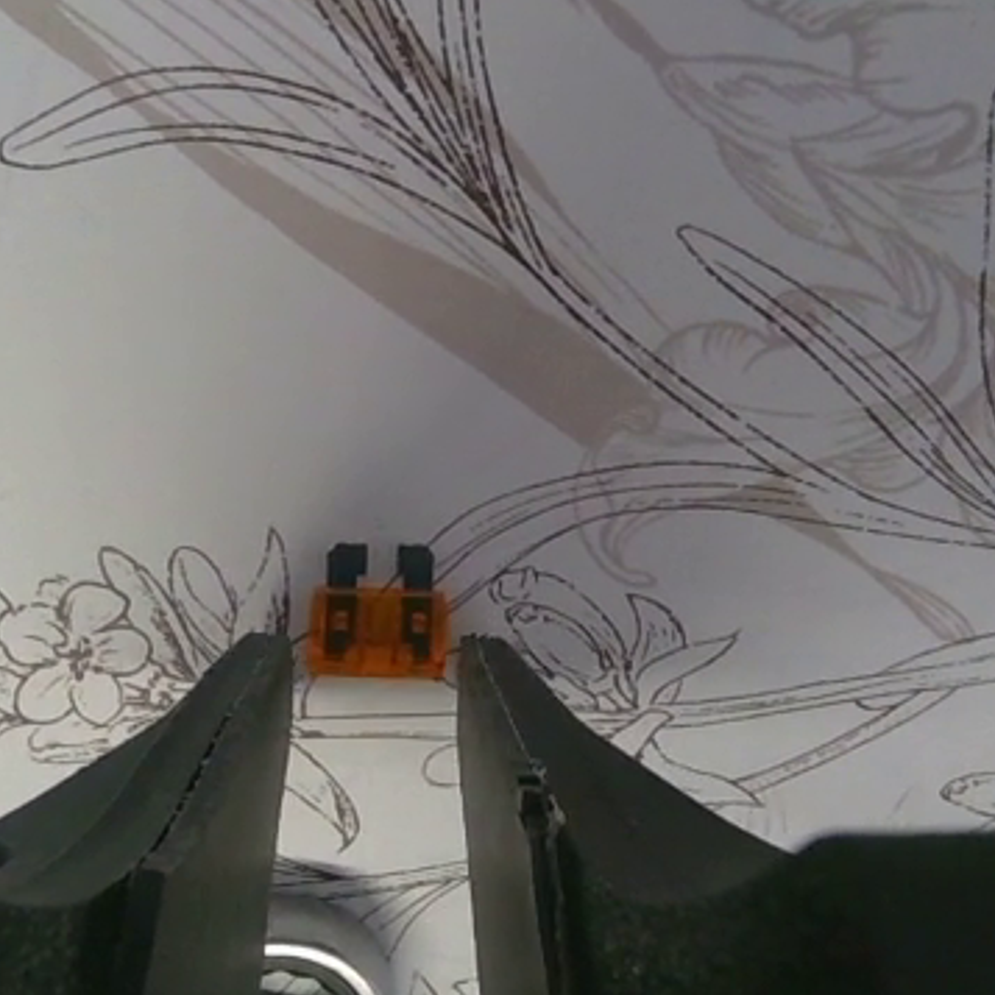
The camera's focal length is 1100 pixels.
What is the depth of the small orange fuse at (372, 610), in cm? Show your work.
Physical size ≈ 1.8 cm
Endpoints: (313, 610), (447, 610)
Size in pixels = 447 - 313 = 134 px
Distance = focal length · physical size / size in pixels = 1100 · 1.8 / 134 = 14.8 cm
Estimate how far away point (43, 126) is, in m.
0.13
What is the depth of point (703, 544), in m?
0.15
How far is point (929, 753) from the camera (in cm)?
16.0
